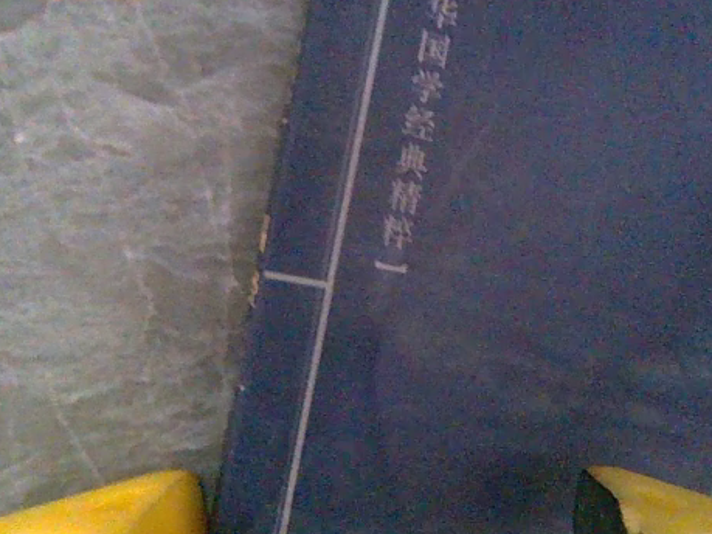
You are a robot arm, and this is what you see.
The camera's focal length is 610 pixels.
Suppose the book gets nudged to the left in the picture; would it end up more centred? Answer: Yes
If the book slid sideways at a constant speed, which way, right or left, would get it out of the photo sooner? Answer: Right
